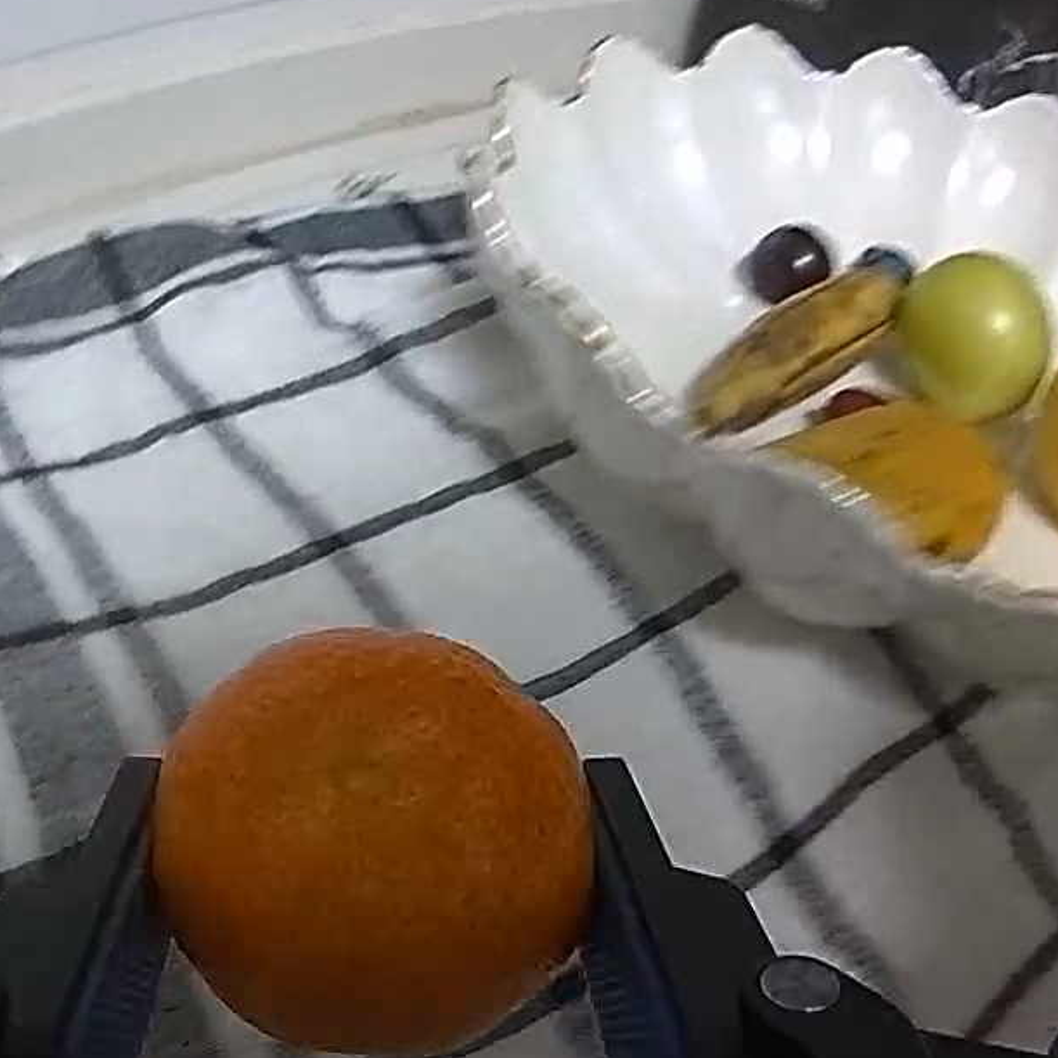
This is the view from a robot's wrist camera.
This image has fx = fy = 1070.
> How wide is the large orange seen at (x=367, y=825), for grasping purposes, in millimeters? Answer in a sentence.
Width-wise, the large orange seen at (x=367, y=825) comes in at 41 millimeters.
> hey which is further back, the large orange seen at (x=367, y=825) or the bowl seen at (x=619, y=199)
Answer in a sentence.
Of the two, the large orange seen at (x=367, y=825) and the bowl seen at (x=619, y=199), the farther is the bowl.
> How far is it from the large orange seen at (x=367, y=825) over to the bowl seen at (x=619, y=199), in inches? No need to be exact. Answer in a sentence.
In the real scene, the large orange seen at (x=367, y=825) and the bowl seen at (x=619, y=199) are separated by 11 inches, point to point.
